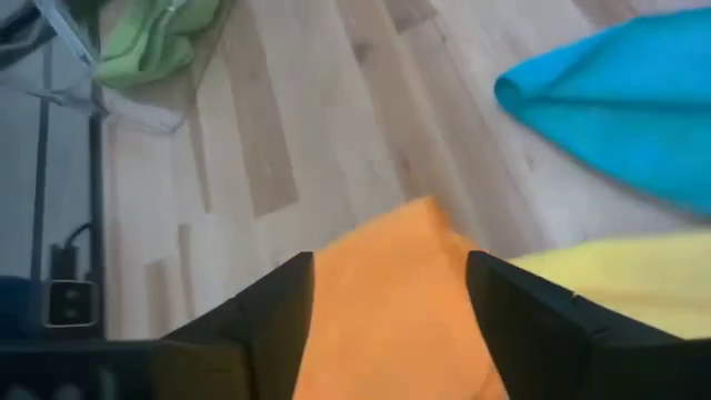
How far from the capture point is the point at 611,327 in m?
0.062

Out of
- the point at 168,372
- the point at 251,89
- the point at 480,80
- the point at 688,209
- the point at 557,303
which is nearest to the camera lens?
the point at 168,372

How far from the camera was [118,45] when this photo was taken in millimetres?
400

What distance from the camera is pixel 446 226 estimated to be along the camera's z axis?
0.262 meters

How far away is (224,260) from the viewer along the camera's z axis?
32.4 cm

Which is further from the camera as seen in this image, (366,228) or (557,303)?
(366,228)

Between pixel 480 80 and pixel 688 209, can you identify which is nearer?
pixel 688 209

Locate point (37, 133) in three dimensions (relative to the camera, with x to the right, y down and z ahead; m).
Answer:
(-0.428, -0.091, 0.478)

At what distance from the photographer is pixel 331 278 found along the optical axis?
27.1cm

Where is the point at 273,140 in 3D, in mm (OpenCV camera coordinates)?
(-78, -58, 341)

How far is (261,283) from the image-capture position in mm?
80

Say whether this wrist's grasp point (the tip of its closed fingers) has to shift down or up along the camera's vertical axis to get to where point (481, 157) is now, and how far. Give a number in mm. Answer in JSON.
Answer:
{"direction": "up", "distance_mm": 52}

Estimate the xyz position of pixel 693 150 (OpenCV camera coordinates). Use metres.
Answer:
(0.210, -0.032, 0.222)

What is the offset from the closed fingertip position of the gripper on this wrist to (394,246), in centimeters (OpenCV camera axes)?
(1.7, 1.4, 15.3)

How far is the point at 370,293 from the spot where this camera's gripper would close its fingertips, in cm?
15.7

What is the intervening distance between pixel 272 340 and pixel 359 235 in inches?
8.13

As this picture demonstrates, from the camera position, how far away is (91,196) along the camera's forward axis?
407 mm

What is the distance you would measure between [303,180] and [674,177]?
262 millimetres

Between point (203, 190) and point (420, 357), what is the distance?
25.2 centimetres

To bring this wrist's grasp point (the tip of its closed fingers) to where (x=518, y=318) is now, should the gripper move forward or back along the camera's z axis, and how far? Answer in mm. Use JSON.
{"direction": "back", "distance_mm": 30}

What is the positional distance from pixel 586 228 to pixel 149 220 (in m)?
0.387

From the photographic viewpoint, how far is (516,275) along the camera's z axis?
0.086 m

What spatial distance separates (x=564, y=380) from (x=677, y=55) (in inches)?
10.88

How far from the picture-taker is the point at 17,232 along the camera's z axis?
43.4 cm

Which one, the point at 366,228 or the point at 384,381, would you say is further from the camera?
the point at 366,228

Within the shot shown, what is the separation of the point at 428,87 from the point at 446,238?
13.1 centimetres

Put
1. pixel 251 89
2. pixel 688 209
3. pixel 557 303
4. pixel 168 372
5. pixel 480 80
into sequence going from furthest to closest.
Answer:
pixel 251 89
pixel 480 80
pixel 688 209
pixel 557 303
pixel 168 372
